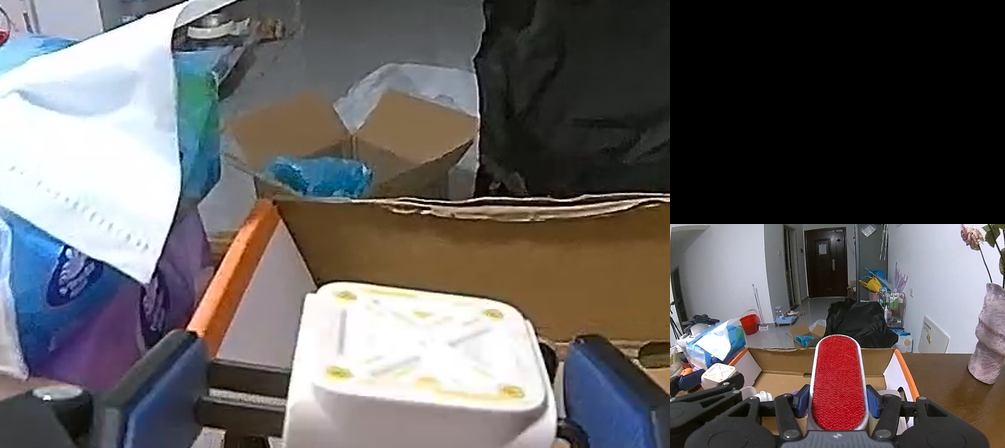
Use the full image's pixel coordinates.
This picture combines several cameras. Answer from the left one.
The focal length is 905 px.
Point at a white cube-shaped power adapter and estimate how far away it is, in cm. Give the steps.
Position in the image: (414, 416)
Edge pixels: (287, 410), (556, 441)
Size in the image = sqrt((556 - 287)**2 + (441 - 410)**2) = 271 px
Real size ~ 4.0 cm
Depth = focal length * real size / size in the image = 905 * 4.0 / 271 = 13.4 cm
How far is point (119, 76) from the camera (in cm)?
27.4
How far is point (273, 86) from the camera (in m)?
2.789
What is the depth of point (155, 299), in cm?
29.5
